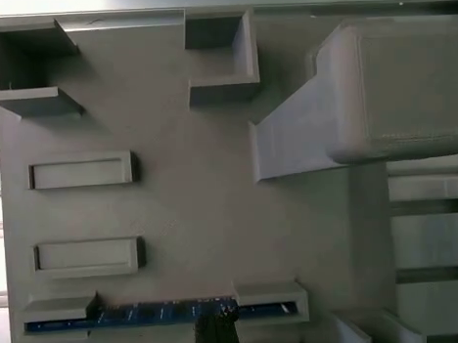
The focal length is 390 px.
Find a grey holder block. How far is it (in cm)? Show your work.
Pixel: (21, 51)
Opposite edges: (29, 24), (36, 117)
Span in pixels = √((36 - 29)² + (117 - 24)²) = 93 px
Physical span ≈ 4.8 cm
Distance from the camera = focal length · physical span / span in pixels = 390 · 4.8 / 93 = 20.1 cm
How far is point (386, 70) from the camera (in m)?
0.079
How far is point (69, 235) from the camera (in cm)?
21.2
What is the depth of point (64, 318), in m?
0.188
